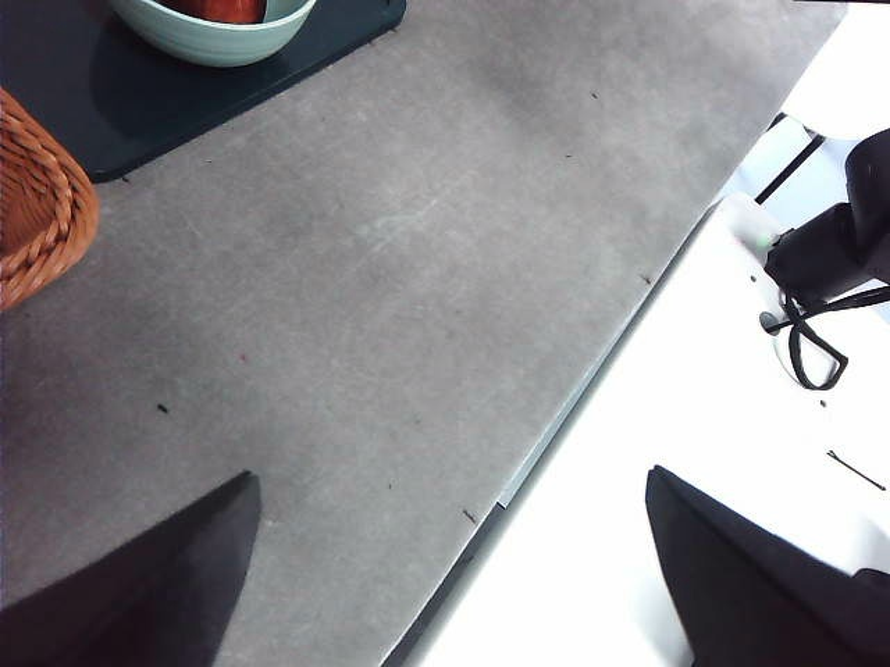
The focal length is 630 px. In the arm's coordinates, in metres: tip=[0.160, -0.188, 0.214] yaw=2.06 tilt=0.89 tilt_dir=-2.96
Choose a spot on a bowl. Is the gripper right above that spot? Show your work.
Bowl: at (210, 34)
Spot straight below the gripper: (310, 588)
Offset right in the image ≈ -0.083 m
Offset up in the image ≈ 0.244 m
Image right, in the arm's axes = (cos(yaw), sin(yaw)) = (cos(2.06), sin(2.06)) = (-0.470, 0.883)
Image up, in the arm's axes = (-sin(yaw), cos(yaw)) = (-0.883, -0.470)
Move = offset right × image right + offset up × image up = -0.083 × (-0.470, 0.883) + 0.244 × (-0.883, -0.470) = (-0.176, -0.188) m
New position = tip + move = (0.160, -0.188) + (-0.176, -0.188) = (-0.016, -0.376) m
Length of the move = √((-0.176)² + (-0.188)²) = 0.258 m
Lined up (within 0.02 m)? 0.258 ≥ 0.02, so no
